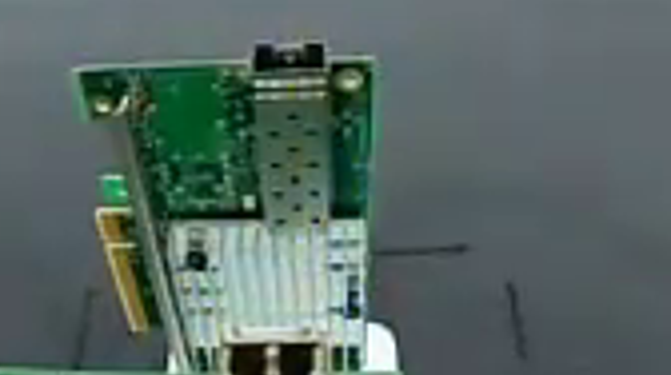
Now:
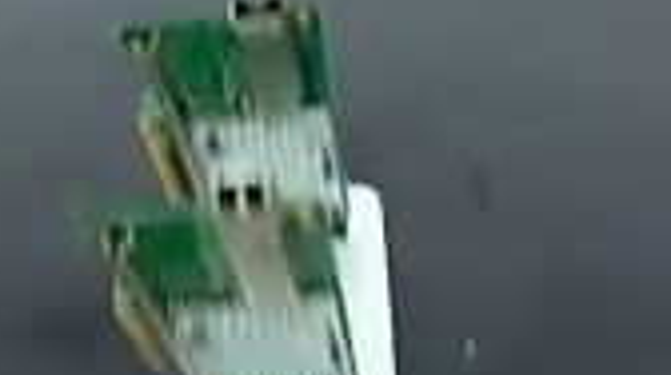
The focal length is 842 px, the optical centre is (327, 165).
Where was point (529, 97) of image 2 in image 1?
[575, 210]
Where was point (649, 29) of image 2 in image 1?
out of view
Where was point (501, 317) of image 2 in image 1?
out of view
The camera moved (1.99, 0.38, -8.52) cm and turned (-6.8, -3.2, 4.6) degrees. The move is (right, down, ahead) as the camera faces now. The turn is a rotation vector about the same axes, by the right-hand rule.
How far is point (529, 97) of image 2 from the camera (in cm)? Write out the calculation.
In image 1: (575, 210)
Lens distortion: too large to triangulate
Depth ≈ 42.0 cm
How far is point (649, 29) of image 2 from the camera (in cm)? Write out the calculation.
In image 1: out of view, so can't triangulate
Depth ≈ 44.3 cm
